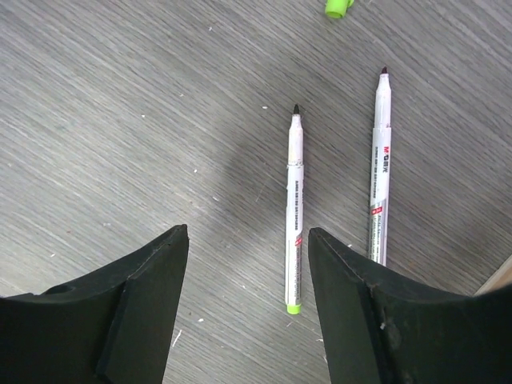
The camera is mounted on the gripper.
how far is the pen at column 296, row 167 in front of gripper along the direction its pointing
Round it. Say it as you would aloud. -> five centimetres
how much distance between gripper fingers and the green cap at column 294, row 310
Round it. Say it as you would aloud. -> nine centimetres
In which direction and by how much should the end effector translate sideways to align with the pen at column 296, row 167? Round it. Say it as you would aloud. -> right three centimetres
